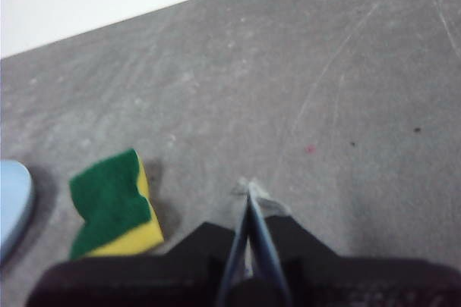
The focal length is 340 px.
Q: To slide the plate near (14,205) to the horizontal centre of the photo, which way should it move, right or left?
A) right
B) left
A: A) right
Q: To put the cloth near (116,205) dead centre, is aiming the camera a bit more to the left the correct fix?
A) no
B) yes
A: B) yes
